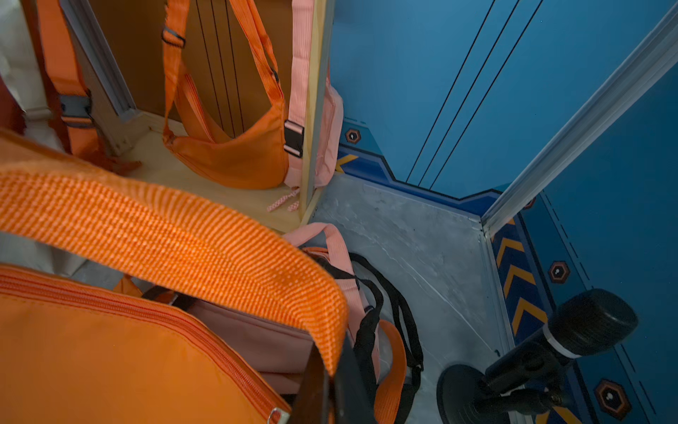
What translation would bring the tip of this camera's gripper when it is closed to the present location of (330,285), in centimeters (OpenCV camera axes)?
(-0.1, -2.7, -1.8)

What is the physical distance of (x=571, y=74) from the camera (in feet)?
1.498

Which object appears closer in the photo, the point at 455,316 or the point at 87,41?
the point at 455,316

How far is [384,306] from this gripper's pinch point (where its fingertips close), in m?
0.427

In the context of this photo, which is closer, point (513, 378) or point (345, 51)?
point (513, 378)

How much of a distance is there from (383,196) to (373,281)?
258mm

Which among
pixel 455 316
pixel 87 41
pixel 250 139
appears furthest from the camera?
pixel 87 41

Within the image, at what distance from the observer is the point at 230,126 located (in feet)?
2.459

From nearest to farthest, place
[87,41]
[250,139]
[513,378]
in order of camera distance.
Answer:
[513,378] < [250,139] < [87,41]

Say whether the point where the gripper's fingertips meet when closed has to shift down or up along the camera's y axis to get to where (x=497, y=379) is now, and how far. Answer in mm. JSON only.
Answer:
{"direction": "down", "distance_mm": 176}

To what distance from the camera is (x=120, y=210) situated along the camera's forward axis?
0.072 metres

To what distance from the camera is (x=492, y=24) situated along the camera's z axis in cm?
43.8

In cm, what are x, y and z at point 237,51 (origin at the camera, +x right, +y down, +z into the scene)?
(-23.3, -35.7, 58.6)

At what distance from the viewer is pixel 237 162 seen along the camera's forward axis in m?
0.515

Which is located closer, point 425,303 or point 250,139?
point 250,139

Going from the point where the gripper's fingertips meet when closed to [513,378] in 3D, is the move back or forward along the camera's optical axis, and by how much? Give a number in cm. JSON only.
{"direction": "forward", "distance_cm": 21.5}

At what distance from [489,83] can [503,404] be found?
534mm

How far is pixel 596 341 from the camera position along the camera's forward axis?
227 mm

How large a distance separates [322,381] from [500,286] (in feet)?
2.351

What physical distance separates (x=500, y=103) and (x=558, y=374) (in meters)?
0.475

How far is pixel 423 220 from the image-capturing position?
65.2 centimetres

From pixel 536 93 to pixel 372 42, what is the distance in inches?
13.93

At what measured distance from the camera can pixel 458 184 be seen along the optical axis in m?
0.678

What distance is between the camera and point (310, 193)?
538mm

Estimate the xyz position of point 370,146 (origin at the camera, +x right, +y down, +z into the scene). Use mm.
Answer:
(108, -160, 669)

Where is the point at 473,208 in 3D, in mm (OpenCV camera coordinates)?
(426, 3, 715)

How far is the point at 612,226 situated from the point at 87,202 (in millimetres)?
645
